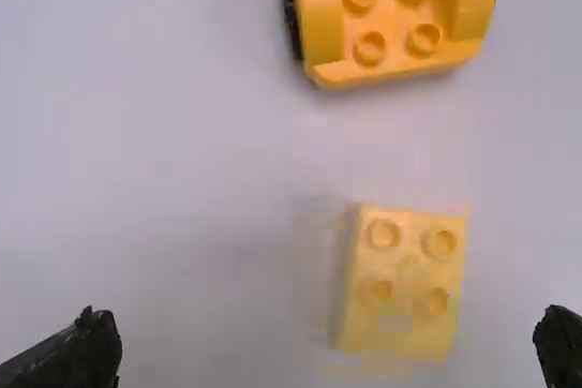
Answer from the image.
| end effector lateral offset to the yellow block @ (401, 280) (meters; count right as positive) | 0.023 |
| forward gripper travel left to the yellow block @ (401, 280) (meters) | 0.024 |
